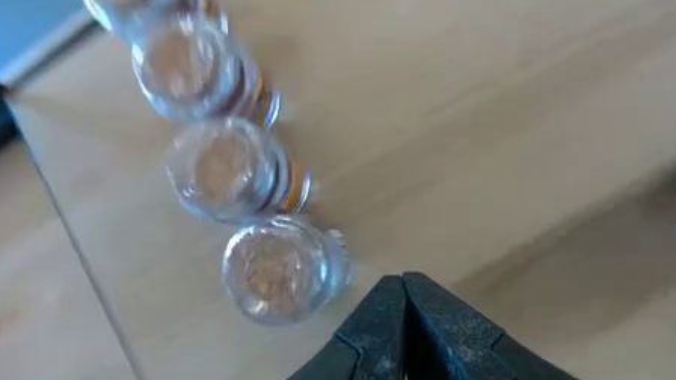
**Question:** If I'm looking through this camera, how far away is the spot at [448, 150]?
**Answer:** ~214 millimetres.

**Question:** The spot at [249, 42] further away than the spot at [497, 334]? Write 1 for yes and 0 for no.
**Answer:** 1

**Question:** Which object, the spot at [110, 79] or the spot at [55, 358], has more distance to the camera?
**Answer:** The spot at [55, 358].

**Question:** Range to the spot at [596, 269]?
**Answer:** ~238 millimetres.

